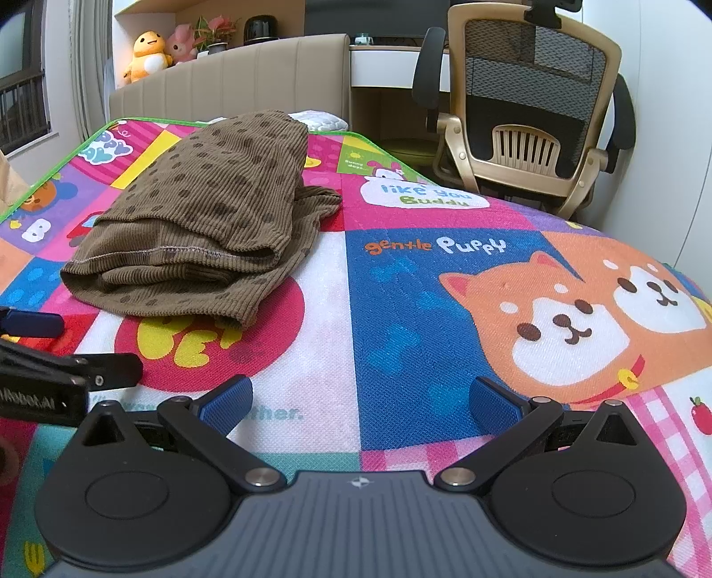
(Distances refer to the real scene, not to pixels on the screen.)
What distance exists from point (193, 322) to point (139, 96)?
1765mm

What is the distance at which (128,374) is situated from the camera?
13.4 centimetres

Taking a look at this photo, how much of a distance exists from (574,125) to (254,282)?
910 mm

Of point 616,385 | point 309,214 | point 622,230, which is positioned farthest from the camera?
point 622,230

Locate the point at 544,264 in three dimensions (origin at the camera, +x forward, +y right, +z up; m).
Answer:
(0.241, 0.149, 0.030)

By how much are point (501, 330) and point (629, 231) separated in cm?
78.8

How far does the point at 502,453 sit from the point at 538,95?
0.918 m

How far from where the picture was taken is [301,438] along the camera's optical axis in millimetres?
130

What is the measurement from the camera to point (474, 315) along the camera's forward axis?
0.632 ft

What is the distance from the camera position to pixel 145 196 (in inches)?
8.24

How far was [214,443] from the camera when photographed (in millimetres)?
64

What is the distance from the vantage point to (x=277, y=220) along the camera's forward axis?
0.763 ft

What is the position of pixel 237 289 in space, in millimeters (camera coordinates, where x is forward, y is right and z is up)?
(186, -74, 7)

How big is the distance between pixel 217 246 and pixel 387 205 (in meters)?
0.175

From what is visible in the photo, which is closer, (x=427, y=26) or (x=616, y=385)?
(x=616, y=385)

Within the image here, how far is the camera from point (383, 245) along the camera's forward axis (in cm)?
25.8

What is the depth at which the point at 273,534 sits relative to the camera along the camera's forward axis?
0.041 meters

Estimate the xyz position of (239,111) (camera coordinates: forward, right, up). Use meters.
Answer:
(1.123, -0.504, 0.775)

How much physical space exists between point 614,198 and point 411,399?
958 millimetres

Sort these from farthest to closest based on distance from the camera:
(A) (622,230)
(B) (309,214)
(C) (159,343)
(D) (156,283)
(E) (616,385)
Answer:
(A) (622,230), (B) (309,214), (D) (156,283), (C) (159,343), (E) (616,385)

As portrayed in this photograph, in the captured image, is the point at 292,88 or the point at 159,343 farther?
the point at 292,88

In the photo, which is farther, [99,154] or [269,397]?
[99,154]

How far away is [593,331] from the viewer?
0.178 meters
